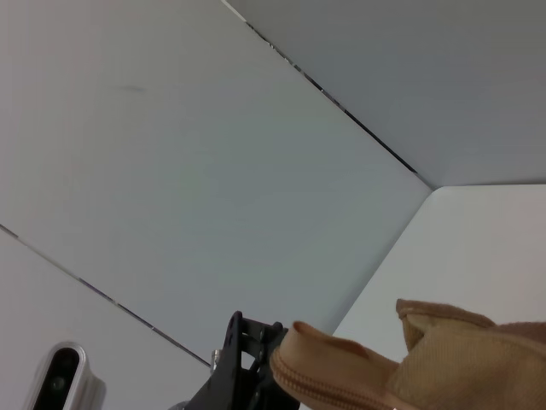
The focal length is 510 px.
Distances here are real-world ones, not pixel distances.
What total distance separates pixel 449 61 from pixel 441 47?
17mm

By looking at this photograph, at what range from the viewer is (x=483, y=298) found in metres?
0.528

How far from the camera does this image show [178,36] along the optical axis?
2.194 ft

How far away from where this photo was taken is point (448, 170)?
0.685 metres

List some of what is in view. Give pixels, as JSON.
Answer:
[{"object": "zipper", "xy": [328, 389]}]

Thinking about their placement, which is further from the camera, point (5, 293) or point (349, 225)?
point (349, 225)

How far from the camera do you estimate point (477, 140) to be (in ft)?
1.888

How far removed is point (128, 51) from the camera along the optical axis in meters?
0.654

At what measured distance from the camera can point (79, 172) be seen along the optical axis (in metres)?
0.648

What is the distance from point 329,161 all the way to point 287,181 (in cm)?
6.8

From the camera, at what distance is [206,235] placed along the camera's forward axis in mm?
694

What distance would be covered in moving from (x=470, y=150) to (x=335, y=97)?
202mm

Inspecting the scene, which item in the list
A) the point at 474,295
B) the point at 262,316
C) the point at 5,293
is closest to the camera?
the point at 474,295

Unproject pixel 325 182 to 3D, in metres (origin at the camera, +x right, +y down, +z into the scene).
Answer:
(0.066, -0.034, 0.734)

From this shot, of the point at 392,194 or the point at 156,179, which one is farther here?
the point at 392,194

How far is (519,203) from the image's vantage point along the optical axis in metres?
0.576

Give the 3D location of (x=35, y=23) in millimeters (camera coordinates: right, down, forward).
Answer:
(-291, -219, 623)

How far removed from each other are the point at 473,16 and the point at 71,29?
46.7 centimetres
